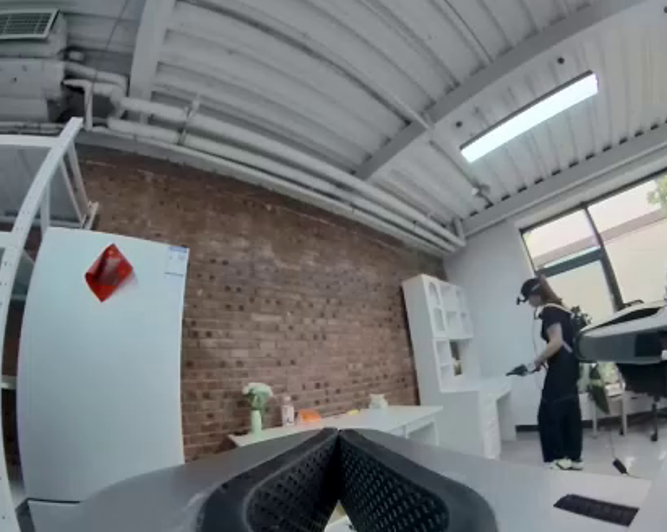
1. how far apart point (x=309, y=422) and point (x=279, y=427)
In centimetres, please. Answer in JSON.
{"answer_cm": 18.5}
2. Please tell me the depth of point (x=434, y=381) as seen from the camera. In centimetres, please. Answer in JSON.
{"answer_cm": 198.1}
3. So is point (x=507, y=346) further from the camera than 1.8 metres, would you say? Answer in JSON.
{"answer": true}
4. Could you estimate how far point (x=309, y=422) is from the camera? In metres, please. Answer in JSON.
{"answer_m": 1.315}
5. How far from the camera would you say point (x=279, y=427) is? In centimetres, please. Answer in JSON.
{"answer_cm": 125.1}
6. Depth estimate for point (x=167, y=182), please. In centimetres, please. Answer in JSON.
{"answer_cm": 149.6}
